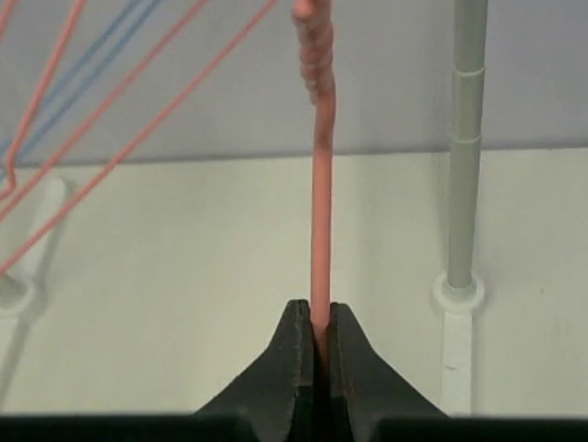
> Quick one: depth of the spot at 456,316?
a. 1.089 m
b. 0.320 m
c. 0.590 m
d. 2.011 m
c.
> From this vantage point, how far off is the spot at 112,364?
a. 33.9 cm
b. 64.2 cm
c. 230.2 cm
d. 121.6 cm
b.
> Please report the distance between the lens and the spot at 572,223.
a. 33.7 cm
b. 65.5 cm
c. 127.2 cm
b.
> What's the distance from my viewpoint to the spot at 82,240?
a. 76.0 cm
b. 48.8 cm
a.
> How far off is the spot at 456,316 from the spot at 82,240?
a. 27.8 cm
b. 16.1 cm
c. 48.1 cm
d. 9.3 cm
c.
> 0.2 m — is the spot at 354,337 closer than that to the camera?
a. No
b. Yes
b.
